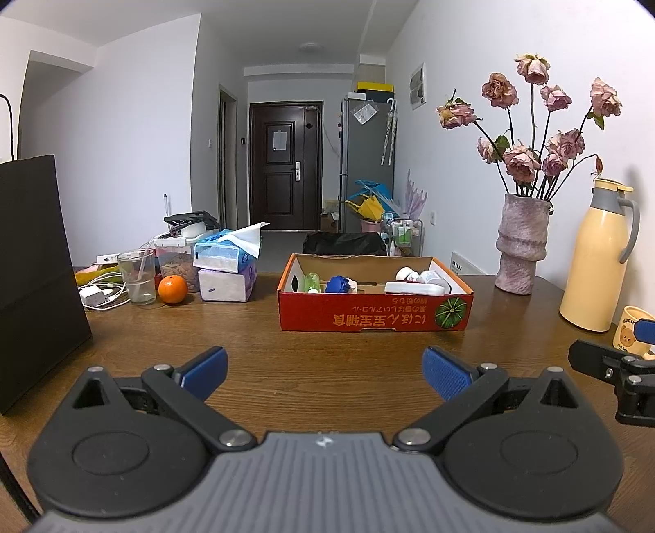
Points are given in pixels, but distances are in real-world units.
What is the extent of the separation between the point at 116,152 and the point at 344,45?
2965 mm

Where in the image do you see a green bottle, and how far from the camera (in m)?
(312, 282), 0.628 m

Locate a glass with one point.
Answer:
(137, 277)

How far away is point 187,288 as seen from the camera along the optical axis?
1.933ft

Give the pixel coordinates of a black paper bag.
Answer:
(37, 279)

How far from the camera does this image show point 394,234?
211.7 cm

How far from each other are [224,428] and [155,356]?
1.372 feet

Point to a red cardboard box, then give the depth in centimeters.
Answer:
(375, 318), 48.2 centimeters

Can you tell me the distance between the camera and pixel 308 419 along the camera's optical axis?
30.8 centimetres

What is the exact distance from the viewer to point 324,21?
2.440 meters

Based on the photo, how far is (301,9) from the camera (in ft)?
7.103

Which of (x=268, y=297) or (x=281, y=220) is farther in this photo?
(x=281, y=220)

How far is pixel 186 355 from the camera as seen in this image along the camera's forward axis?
41.0cm

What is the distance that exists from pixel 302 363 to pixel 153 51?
129.09 inches

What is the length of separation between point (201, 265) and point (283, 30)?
3455 mm

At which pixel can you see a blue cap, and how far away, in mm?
[338, 284], 584 mm

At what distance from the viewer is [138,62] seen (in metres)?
2.066

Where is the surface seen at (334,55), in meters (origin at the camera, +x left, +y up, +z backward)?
(-0.113, 3.012, -3.472)

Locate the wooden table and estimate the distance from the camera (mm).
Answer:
(328,369), 397 mm

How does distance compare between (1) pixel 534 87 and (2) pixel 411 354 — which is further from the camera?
(1) pixel 534 87

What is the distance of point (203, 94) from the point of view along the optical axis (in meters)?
2.519

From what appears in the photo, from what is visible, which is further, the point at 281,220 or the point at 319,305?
the point at 281,220

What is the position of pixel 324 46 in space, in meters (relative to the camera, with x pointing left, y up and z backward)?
(0.031, 2.902, -3.139)
